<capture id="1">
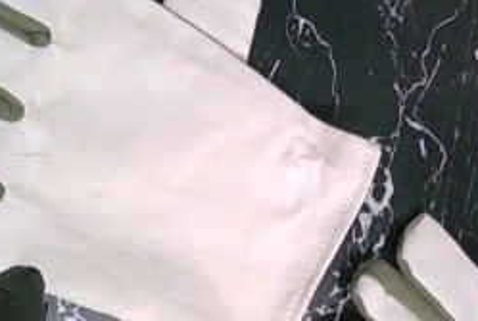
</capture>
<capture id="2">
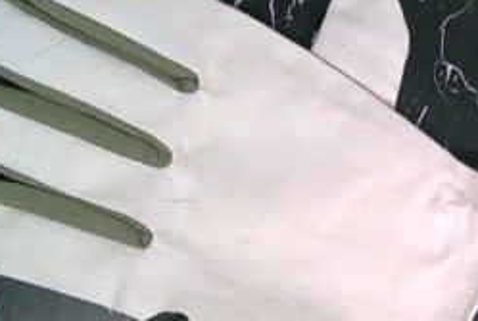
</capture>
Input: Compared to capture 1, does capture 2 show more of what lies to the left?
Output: Yes
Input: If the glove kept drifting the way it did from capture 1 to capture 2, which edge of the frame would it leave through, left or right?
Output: Right
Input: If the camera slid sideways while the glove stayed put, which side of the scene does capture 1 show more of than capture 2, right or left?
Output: Right
